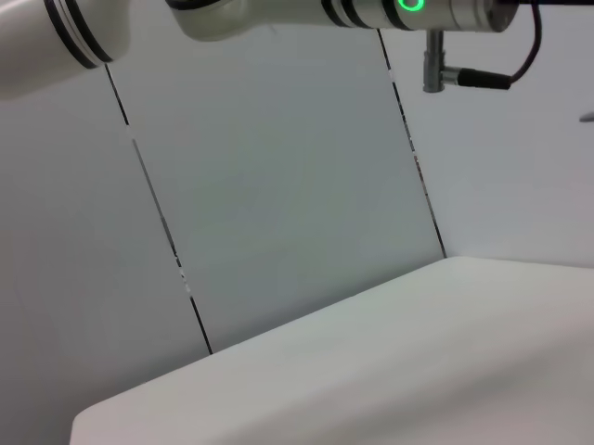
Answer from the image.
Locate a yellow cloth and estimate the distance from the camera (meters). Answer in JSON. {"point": null, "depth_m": null}
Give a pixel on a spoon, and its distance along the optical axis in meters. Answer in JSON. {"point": null, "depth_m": null}
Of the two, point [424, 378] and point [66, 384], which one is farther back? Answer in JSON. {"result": "point [66, 384]"}
